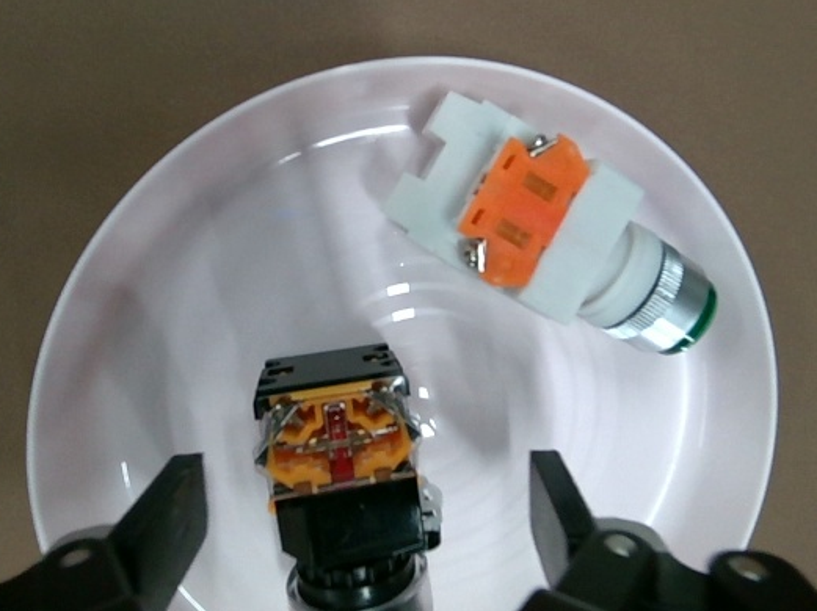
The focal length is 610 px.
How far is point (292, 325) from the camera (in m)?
0.150
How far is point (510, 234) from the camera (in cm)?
13.1
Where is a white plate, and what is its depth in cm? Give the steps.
Location: (251, 251)
Endpoints: (46, 339), (770, 339)
Apparent size = 770 − 46 = 724 px
True size ≈ 17.6 cm
Distance from the camera = focal length × true size / apparent size = 610 × 17.6 / 724 = 14.8 cm
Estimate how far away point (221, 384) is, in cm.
14.9
